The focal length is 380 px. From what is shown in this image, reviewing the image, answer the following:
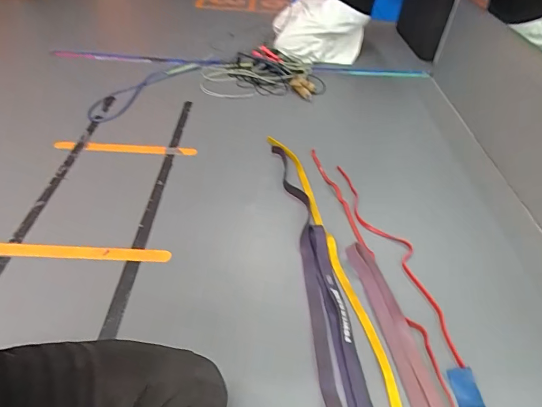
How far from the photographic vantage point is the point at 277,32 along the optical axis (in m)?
2.083

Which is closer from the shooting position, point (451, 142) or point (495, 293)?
point (495, 293)

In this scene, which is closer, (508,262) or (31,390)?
(31,390)

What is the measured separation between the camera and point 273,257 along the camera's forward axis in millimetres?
1130

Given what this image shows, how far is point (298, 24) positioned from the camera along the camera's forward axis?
185.3 centimetres

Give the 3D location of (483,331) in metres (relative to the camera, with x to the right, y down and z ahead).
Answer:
(0.715, 0.429, 1.281)

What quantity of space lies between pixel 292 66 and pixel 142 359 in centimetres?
159.1

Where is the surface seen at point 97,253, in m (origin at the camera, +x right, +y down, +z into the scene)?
(-0.467, 0.135, 1.029)

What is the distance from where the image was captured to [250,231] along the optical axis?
4.112ft

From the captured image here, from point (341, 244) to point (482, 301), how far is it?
599 mm

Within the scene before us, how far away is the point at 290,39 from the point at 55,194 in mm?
1313

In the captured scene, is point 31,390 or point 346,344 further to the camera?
point 346,344

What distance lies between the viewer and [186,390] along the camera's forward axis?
1.862 feet

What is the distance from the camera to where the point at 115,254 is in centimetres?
103.0

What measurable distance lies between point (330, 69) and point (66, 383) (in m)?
1.879

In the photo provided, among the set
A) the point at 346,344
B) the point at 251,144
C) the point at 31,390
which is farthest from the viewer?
the point at 251,144

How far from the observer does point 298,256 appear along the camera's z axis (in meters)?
1.081

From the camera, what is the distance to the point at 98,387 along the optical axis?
50.8 centimetres

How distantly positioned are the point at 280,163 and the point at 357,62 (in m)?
0.978

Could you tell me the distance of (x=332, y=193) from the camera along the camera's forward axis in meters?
1.276

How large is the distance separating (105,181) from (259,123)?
0.637 meters

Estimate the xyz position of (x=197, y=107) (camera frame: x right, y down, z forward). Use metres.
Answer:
(-0.318, -0.418, 1.660)

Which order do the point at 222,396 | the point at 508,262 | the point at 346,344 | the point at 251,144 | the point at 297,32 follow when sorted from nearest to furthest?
the point at 222,396 < the point at 346,344 < the point at 508,262 < the point at 251,144 < the point at 297,32
